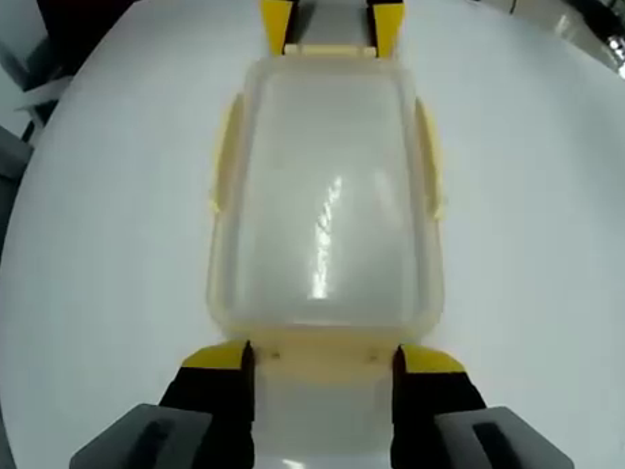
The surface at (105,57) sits 7.8 inches from the camera.
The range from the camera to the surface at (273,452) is 4.3 inches.
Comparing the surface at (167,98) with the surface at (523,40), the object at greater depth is the surface at (523,40).
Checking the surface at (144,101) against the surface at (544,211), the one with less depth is the surface at (544,211).
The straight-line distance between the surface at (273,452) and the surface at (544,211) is 8.2 inches.
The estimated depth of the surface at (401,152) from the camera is 5.8 inches.
